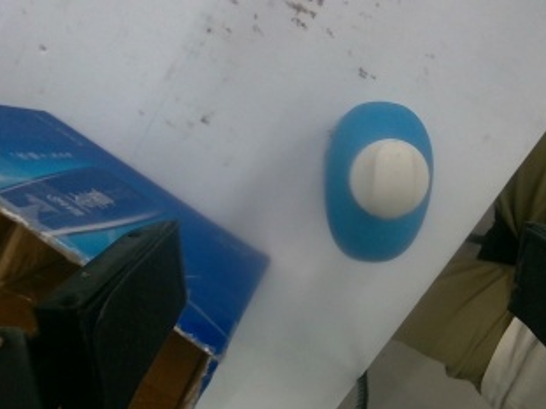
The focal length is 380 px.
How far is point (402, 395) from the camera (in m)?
1.113
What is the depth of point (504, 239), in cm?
56.7
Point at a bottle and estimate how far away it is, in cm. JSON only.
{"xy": [381, 192], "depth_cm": 15.3}
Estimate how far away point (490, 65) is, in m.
0.328
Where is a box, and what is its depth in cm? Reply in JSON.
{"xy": [69, 206], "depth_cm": 22.4}
